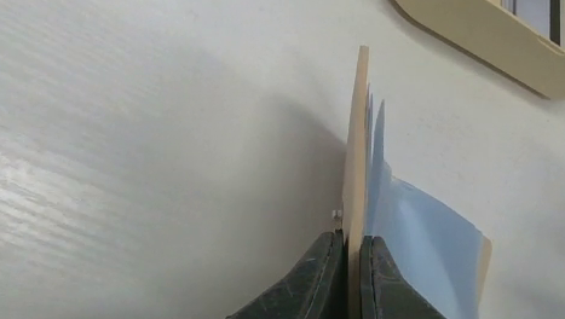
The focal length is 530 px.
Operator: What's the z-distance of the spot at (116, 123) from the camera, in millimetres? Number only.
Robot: 177
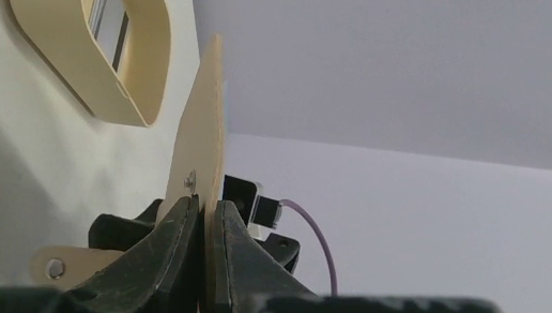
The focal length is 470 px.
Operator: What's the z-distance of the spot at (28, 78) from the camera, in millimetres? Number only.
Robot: 246
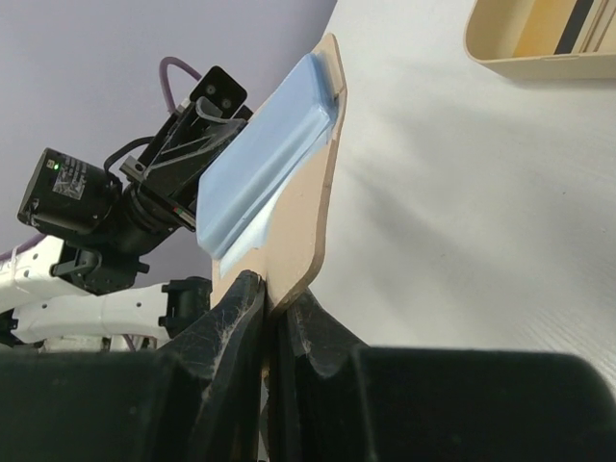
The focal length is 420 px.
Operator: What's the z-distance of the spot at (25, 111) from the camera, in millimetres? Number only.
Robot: 637
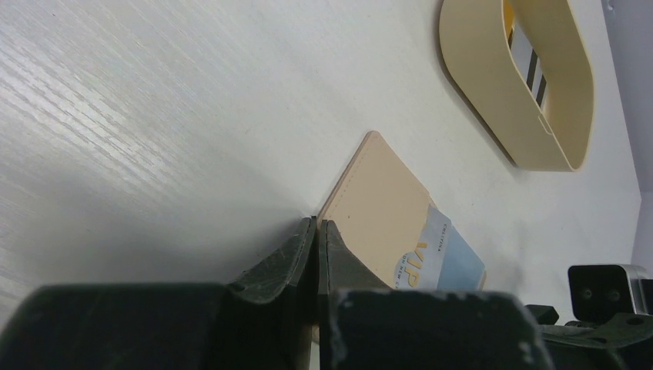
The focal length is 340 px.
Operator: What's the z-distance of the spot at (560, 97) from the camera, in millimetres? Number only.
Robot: 306
